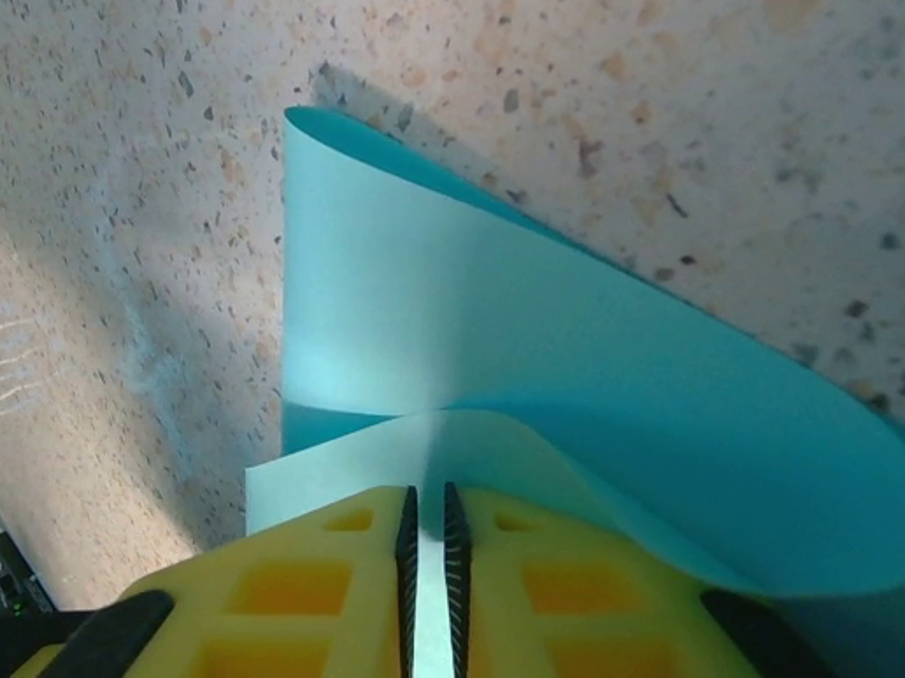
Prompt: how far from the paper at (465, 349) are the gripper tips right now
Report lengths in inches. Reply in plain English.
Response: Straight-line range from the fingertips to the paper at (465, 349): 1.1 inches.

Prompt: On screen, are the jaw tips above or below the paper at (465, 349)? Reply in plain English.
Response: In the photo, the jaw tips are below the paper at (465, 349).

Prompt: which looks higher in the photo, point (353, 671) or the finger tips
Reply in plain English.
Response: The finger tips are higher in the photo.

